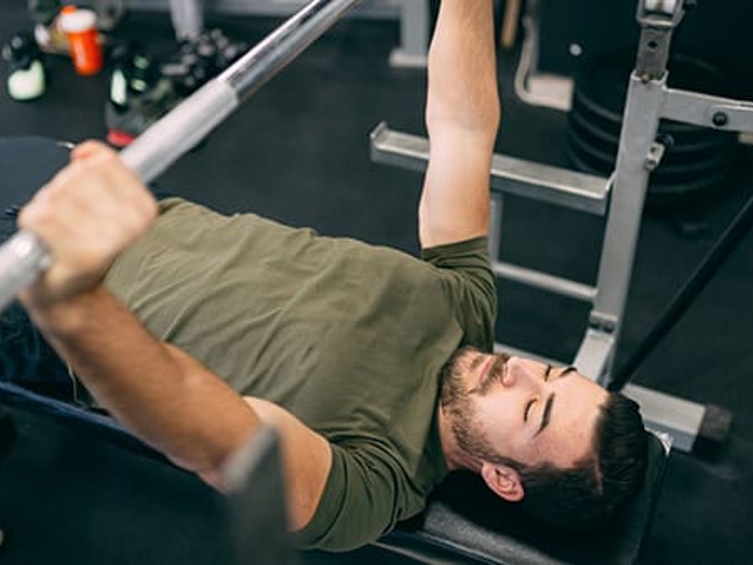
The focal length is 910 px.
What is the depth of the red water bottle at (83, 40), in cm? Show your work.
Edge pixels: (73, 5), (86, 76)
Physical span: about 28.9 cm
Span in pixels = sqrt((86 - 73)^2 + (76 - 5)^2) = 72 px
Distance from the camera = focal length * physical span / span in pixels = 910 * 28.9 / 72 = 365.3 cm
